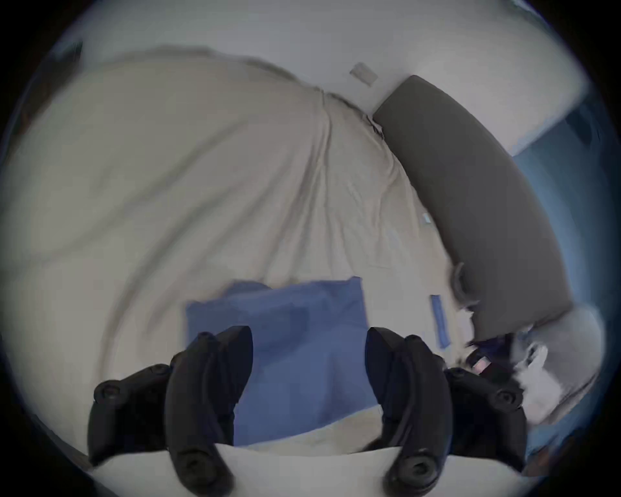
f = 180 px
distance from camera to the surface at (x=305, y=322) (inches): 9
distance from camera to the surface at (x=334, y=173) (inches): 18
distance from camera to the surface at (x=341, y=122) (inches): 28
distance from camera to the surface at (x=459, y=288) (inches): 21
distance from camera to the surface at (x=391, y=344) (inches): 3
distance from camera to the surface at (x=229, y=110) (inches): 15
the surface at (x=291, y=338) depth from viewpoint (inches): 9
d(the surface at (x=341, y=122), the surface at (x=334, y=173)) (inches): 18
